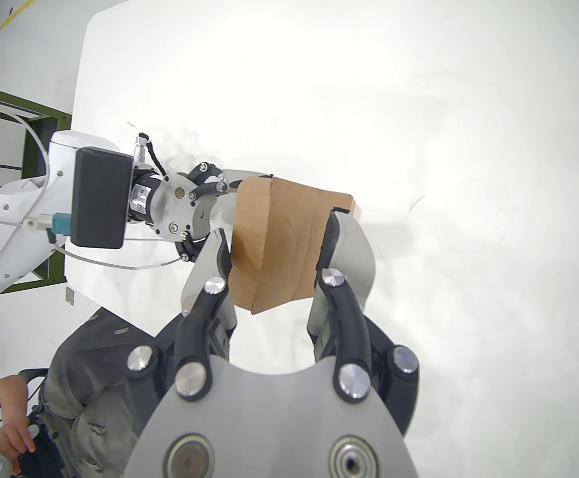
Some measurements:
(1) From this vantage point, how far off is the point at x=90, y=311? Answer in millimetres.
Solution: ~1495 mm.
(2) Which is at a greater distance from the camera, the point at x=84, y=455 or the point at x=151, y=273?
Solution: The point at x=84, y=455.
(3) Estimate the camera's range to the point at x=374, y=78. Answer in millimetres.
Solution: ~226 mm.
